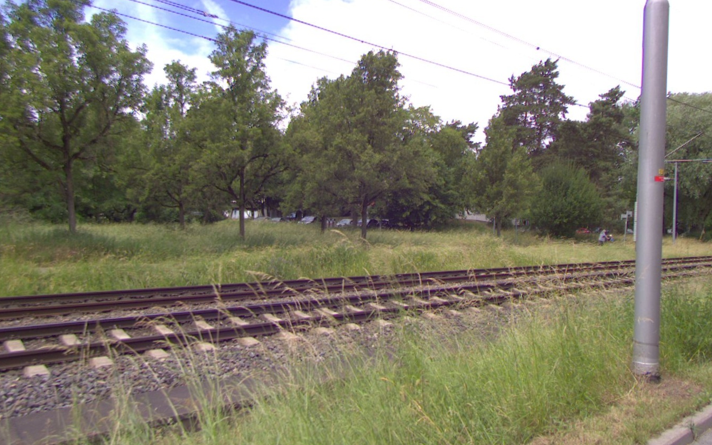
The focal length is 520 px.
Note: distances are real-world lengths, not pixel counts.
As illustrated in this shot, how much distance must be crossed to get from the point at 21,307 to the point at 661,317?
10.1 m

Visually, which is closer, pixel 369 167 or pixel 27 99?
pixel 27 99

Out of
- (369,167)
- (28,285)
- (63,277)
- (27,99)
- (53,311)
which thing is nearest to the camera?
(53,311)

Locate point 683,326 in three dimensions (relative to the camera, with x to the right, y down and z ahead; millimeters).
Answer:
(3860, 1183, 6267)

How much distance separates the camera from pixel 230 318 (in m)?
8.49

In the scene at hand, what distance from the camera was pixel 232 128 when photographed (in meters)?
21.5

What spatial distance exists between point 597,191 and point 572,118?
21.3 ft

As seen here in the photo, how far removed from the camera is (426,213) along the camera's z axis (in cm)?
5069

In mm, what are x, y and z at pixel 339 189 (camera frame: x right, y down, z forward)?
(-817, -1543, 26106)

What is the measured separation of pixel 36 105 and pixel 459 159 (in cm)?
4455

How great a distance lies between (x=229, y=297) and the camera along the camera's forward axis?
10544mm

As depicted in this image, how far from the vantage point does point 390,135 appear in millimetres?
26689

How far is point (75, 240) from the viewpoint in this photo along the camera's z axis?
18197mm

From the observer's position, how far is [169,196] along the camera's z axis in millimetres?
28943

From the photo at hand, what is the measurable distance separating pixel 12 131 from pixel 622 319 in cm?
1729

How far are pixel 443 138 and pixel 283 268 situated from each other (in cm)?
3909

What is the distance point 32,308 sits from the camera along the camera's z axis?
823 centimetres

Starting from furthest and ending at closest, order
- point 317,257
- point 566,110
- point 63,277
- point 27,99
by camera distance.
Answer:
point 566,110 → point 317,257 → point 27,99 → point 63,277

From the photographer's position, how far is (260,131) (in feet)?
77.5

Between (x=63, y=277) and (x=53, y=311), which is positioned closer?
(x=53, y=311)

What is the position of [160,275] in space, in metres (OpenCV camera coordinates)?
(-5.63, 1.46, 14.96)

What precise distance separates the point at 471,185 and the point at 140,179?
74.0 ft
